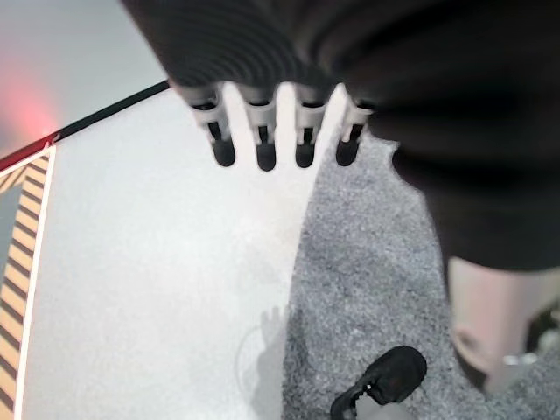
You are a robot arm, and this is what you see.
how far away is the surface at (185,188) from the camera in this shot approx. 30.1 in
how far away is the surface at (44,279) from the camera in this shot approx. 26.9 in
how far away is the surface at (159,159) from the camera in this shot approx. 32.6 in
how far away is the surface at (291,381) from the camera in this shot approx. 20.5 in
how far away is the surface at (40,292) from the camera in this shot approx. 26.3 in
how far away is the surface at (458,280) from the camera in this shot approx. 4.0 in
